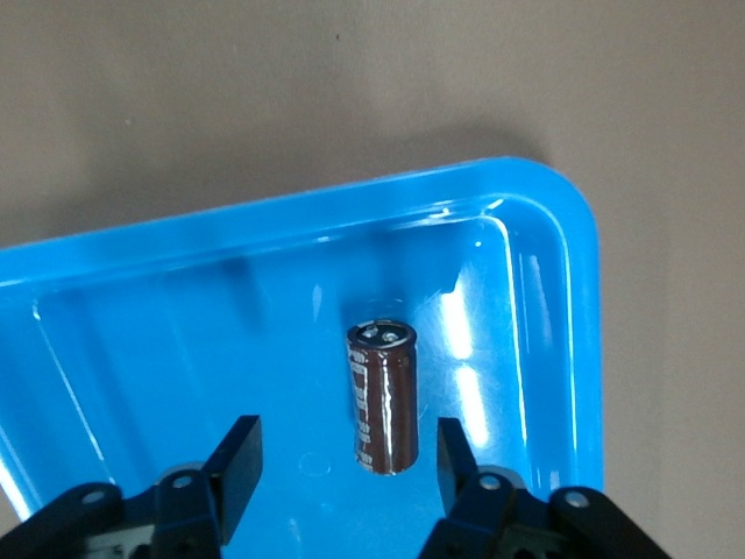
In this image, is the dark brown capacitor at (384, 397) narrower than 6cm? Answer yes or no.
Yes
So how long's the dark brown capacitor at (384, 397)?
6.7cm
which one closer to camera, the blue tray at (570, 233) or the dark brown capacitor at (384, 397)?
The blue tray
